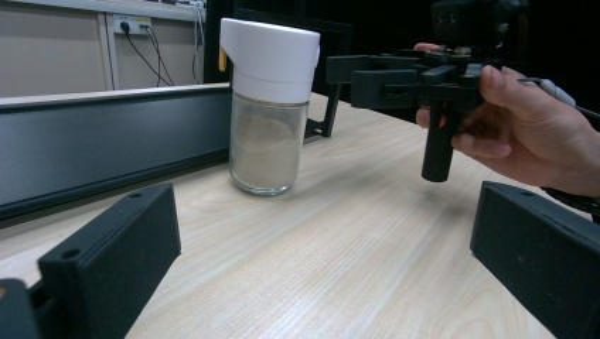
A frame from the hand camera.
* **camera depth of the surface at (126,54):** 145.3 cm.
* **depth reading for the surface at (19,74):** 119.1 cm.
* **est. distance the surface at (19,74) to the surface at (596,151):** 167.2 cm.
* **depth of the surface at (119,304):** 6.7 cm.
* **additional distance the surface at (348,201) beyond the surface at (409,264):** 6.2 cm.
